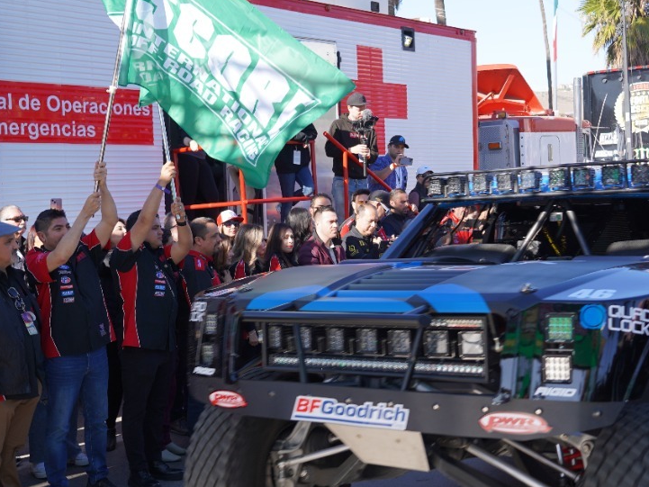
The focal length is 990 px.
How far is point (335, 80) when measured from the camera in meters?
6.50

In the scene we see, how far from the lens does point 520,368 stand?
3.43m

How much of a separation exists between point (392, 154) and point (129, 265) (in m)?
6.32

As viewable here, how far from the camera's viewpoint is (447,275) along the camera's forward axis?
4.14 metres

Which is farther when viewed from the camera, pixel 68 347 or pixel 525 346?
pixel 68 347

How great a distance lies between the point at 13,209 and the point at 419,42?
22.7ft

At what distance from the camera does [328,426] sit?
379 cm

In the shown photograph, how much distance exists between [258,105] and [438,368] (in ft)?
10.8

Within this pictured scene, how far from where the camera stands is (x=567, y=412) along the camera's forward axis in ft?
10.9

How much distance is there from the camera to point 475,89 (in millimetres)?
13768

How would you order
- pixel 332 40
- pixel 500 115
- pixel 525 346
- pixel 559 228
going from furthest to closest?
pixel 500 115
pixel 332 40
pixel 559 228
pixel 525 346

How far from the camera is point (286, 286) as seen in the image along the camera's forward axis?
4273 mm

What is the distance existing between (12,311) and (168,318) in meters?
1.03

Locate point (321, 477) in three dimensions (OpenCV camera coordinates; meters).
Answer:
(-0.01, 1.02, 4.32)

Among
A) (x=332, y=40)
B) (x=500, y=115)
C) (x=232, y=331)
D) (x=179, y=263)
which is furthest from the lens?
(x=500, y=115)

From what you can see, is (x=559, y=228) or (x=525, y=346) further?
(x=559, y=228)

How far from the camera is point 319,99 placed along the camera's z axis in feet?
21.3

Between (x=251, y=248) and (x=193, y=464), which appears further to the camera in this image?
(x=251, y=248)

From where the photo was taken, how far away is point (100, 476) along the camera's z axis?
231 inches

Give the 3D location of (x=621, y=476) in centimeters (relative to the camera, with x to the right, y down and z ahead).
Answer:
(102, 80, 336)

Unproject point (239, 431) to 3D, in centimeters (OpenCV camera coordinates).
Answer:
(-36, 81, 423)

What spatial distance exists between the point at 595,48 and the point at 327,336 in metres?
31.4

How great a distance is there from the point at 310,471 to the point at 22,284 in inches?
84.8
